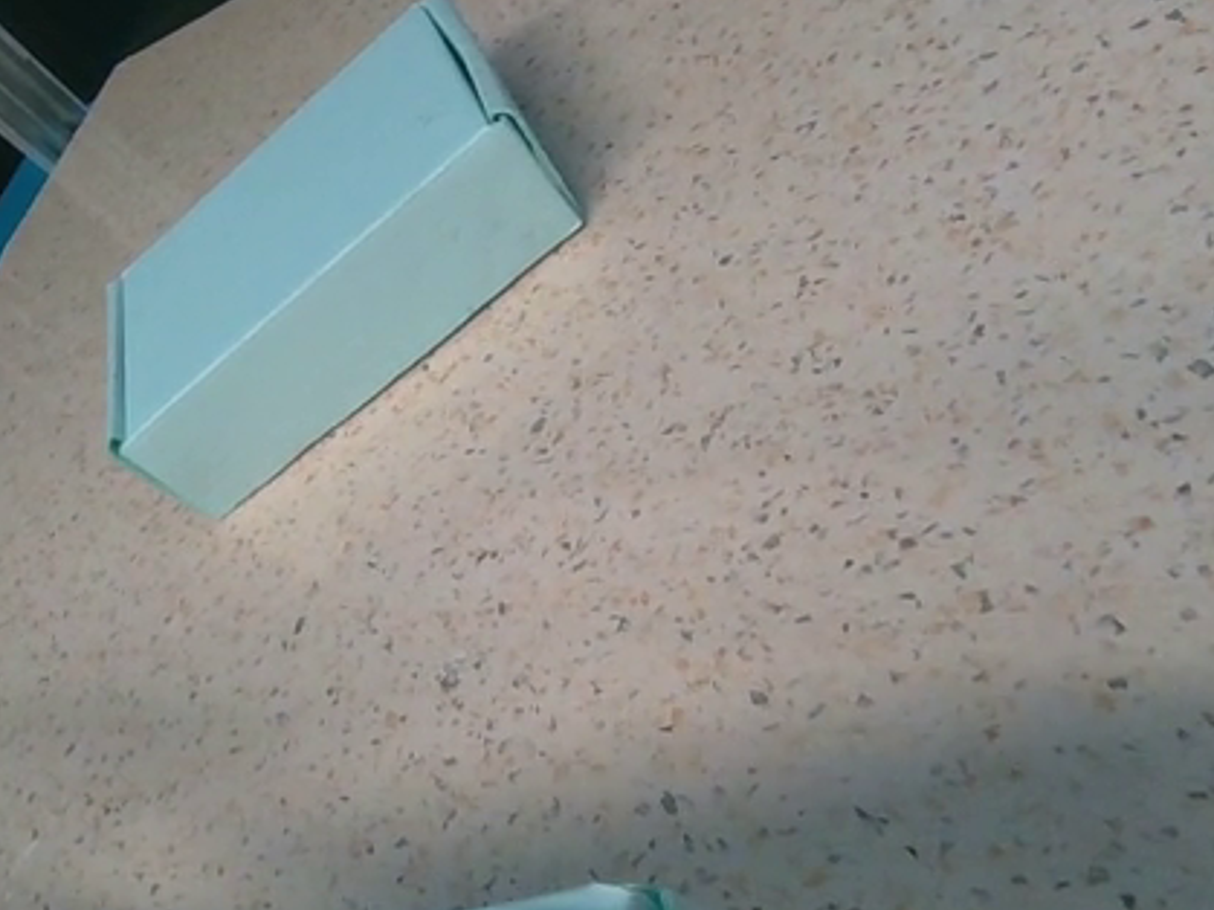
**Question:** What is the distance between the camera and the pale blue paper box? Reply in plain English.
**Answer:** In this image, the depth of the pale blue paper box is roughly 0.308m.

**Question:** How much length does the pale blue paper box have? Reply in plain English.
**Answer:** In the real world, the longest dimension of the pale blue paper box is about 0.153m.

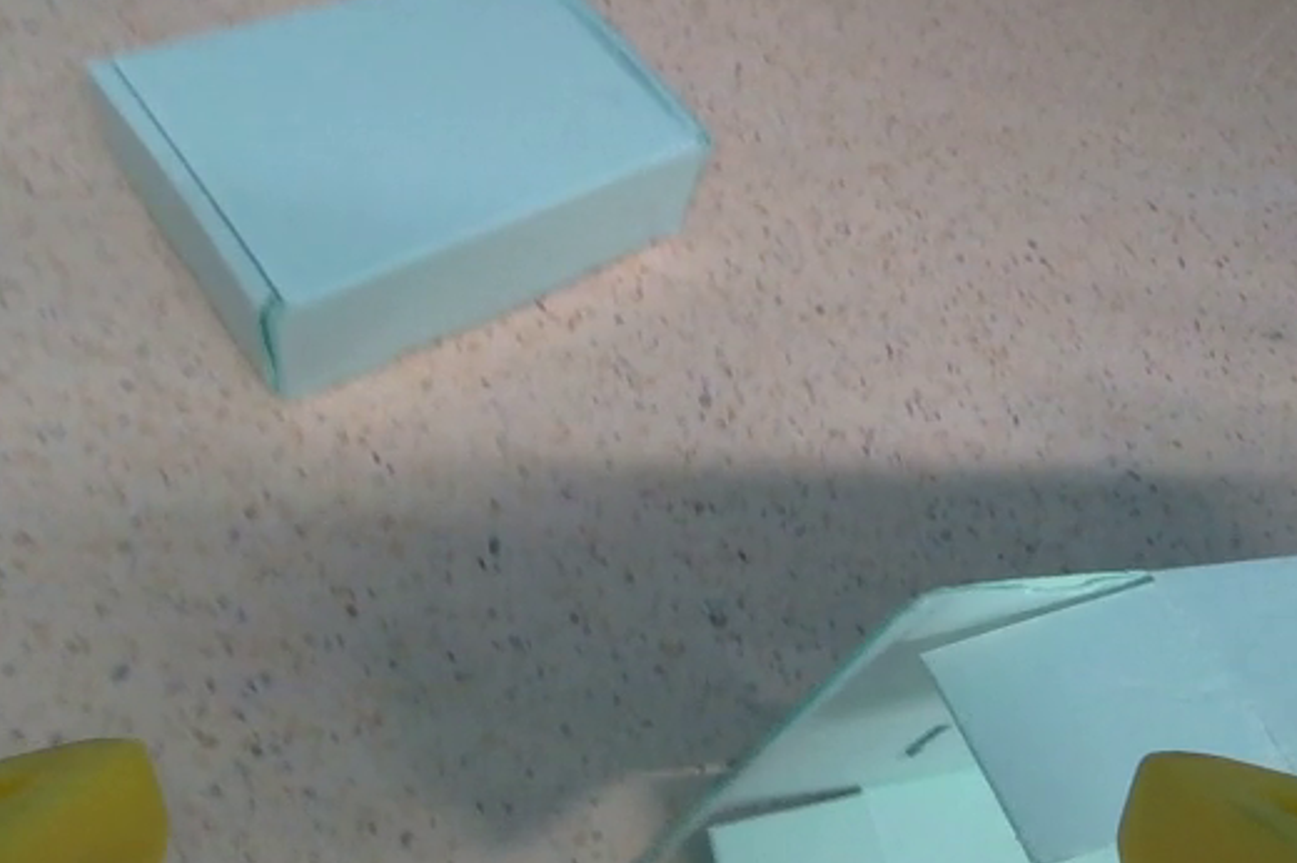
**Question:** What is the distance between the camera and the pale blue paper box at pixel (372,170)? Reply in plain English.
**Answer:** In this image, the depth of the pale blue paper box at pixel (372,170) is roughly 0.271m.

